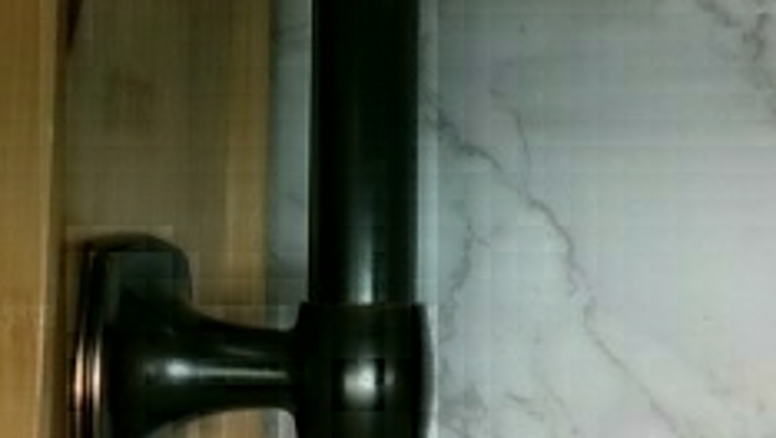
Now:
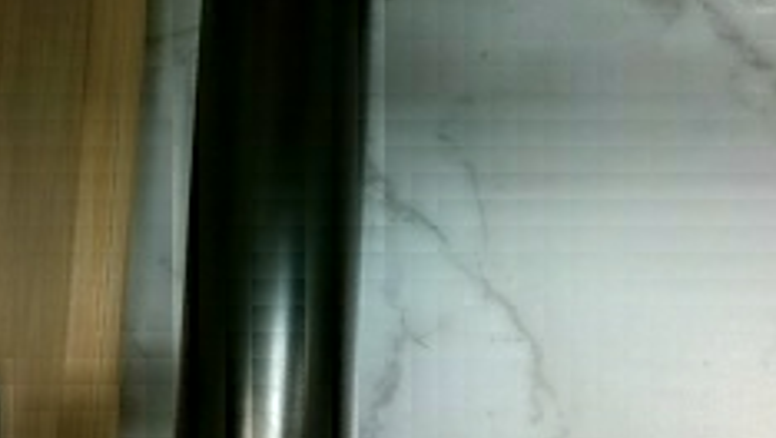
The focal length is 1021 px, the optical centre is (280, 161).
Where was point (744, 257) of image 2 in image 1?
[723, 165]
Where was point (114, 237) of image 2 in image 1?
[257, 177]
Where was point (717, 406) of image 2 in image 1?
[707, 277]
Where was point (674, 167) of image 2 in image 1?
[668, 102]
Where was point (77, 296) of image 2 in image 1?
[235, 218]
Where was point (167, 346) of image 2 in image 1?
[297, 253]
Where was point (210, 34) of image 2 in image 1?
[316, 29]
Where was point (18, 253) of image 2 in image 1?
[197, 184]
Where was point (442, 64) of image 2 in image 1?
[490, 37]
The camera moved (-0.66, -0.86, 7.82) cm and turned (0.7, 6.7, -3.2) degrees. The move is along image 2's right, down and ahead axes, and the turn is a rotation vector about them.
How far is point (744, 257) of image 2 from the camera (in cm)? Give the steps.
Same point in image 1: (723, 165)
Lens distortion: small
Without the rotation = (723, 165) rotated by (-0.7, -6.7, 3.2) degrees = (586, 198)
Parallax in x = 586 − 744 = -158 px
Pixels from centre = 586 − 280 = 306 px
Depth = (focal length × move right − pixels from centre × move ahead) ÷ parallax = (1021 × (-0.66) − 306 × 7.82) ÷ (-158) = (-673.86 − 2392.92) ÷ (-158) = -3066.78 ÷ (-158) = 19.4 cm
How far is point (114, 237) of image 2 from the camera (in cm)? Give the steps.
Same point in image 1: (257, 177)
Lens distortion: small
Without the rotation = (257, 177) rotated by (-0.7, -6.7, 3.2) degrees = (135, 185)
Parallax in y = 185 − 237 = -52 px
Pixels from centre = 185 − 161 = 24 px
Depth = (focal length × move down − pixels from centre × move ahead) ÷ parallax = (1021 × (-0.86) − 24 × 7.82) ÷ (-52) = (-878.06 − 187.68) ÷ (-52) = -1065.74 ÷ (-52) = 20.5 cm
